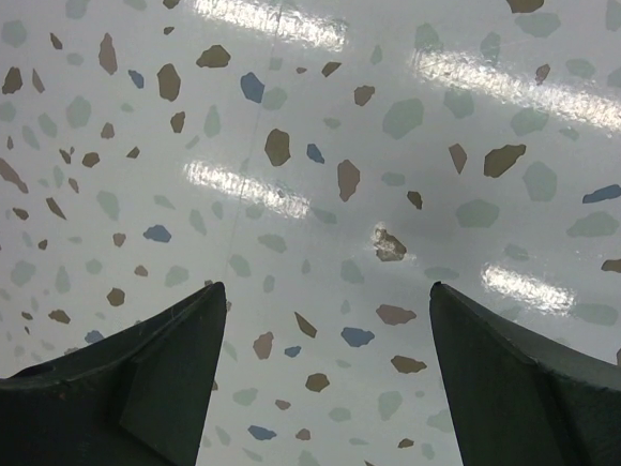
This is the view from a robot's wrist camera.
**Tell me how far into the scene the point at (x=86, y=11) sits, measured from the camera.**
Around 23.8 cm

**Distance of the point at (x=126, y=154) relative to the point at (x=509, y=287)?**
Around 22.5 cm

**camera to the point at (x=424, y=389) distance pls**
Around 23.2 cm

